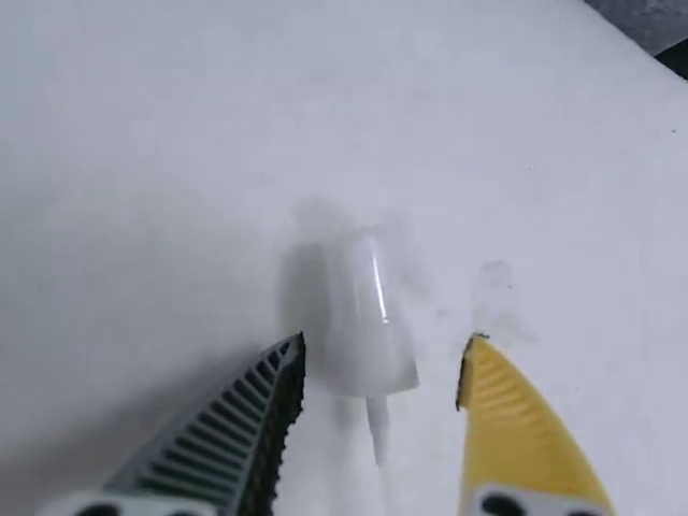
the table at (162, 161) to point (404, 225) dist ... 9cm
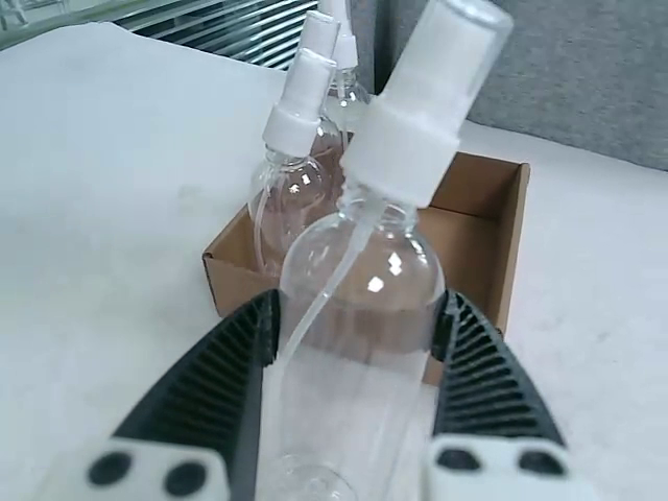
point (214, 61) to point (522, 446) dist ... 70cm
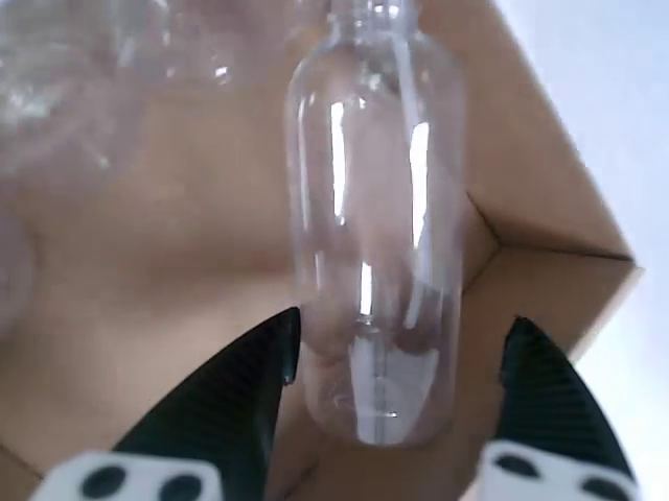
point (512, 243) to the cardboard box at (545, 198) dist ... 4cm
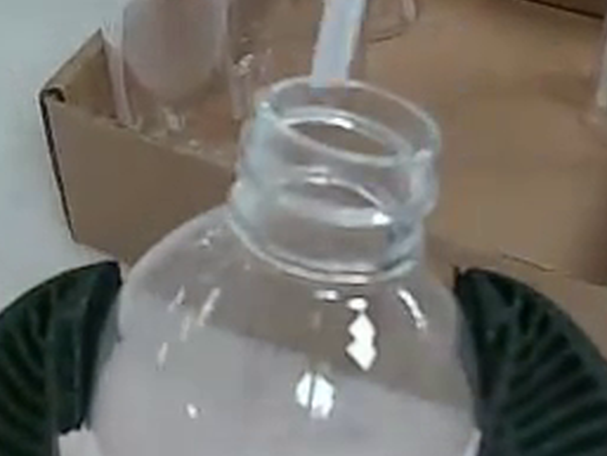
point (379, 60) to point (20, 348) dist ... 22cm
